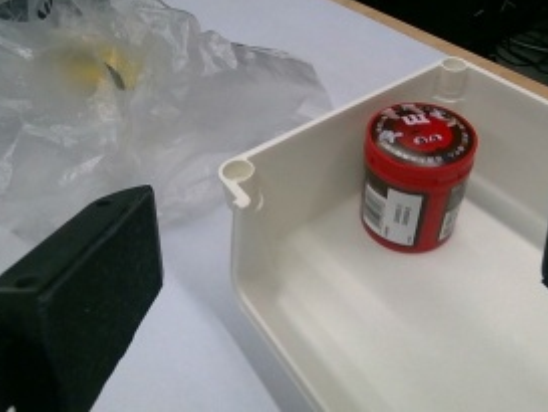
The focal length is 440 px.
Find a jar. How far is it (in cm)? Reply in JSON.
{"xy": [416, 175], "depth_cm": 24.2}
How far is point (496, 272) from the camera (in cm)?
27.5
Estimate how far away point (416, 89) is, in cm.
30.3
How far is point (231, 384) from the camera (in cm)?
23.0
